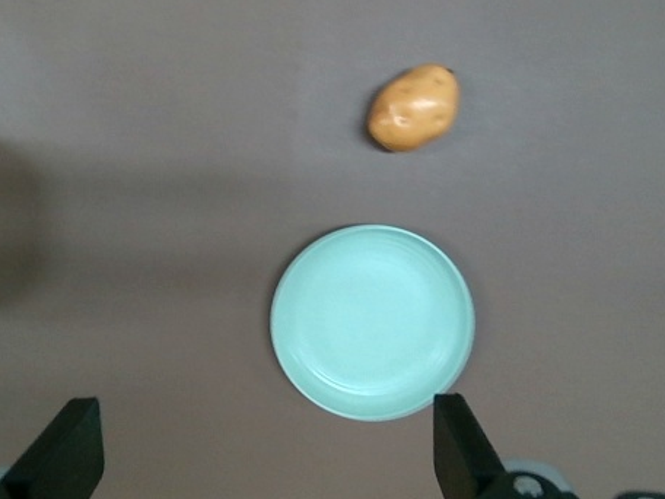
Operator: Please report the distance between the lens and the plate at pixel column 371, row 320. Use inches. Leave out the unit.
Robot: 22.4
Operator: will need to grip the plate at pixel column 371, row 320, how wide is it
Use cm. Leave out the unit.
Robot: 20.0
